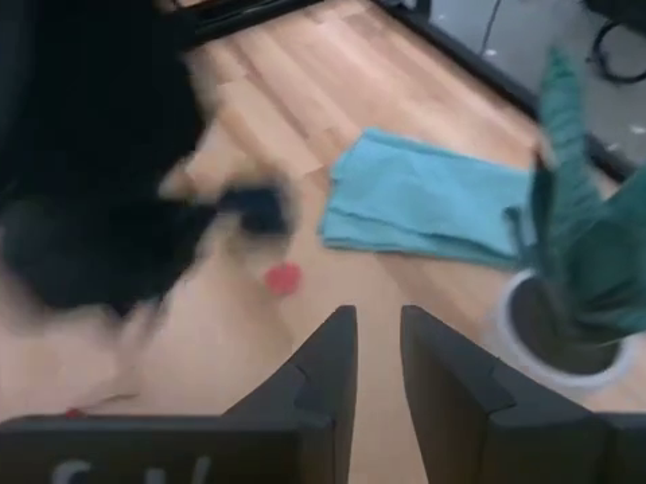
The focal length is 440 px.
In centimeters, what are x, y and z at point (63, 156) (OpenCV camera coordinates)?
(-6.9, -2.3, 11.9)

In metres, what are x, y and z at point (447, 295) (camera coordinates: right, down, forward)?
(0.117, 0.050, 0.405)

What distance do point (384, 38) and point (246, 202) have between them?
508mm

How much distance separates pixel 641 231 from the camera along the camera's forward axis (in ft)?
0.78

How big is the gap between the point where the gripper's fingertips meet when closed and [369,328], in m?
0.29

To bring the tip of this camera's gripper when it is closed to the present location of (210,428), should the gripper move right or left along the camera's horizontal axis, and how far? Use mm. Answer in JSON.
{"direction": "left", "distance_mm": 24}

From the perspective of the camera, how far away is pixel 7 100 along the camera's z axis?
101 millimetres

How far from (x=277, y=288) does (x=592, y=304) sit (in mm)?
257

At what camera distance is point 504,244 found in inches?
16.36

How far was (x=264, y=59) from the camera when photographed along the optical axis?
0.62 meters

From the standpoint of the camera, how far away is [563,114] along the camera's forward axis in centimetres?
23.1

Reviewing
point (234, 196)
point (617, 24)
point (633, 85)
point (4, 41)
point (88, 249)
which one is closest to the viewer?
point (4, 41)

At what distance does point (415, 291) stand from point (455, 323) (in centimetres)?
4.7

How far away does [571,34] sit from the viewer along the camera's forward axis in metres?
2.03

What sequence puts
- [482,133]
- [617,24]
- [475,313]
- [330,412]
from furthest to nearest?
[617,24], [482,133], [475,313], [330,412]

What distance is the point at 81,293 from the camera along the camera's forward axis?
6.03 inches

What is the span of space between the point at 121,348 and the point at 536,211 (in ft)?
1.16

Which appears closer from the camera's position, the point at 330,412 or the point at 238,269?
the point at 330,412

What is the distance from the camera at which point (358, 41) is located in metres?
0.64

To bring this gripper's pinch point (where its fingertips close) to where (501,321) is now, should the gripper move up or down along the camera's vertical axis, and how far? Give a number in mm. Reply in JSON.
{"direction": "down", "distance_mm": 40}

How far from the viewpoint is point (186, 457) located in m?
0.04

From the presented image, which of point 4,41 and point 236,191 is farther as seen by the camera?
point 236,191

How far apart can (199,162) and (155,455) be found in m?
0.51

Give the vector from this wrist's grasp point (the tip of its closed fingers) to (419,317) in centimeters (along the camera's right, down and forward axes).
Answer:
(0.6, -0.2, -1.2)

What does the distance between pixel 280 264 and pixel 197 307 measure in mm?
87

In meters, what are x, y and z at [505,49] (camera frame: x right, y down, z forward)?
(0.852, -0.901, 1.990)
